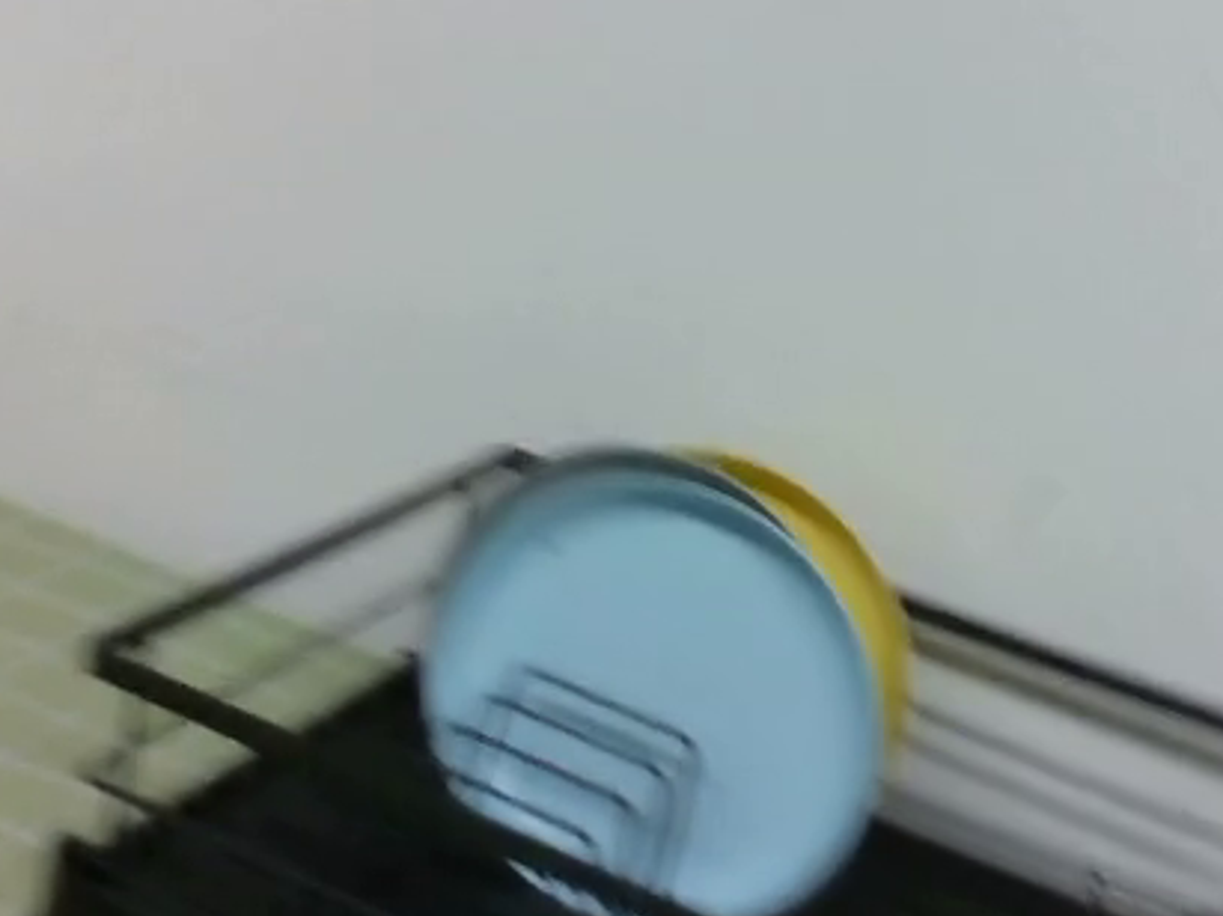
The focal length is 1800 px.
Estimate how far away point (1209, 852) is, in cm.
76.9
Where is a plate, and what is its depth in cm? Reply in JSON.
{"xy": [650, 691], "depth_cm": 71.6}
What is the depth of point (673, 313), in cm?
80.7
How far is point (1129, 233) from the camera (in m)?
0.71
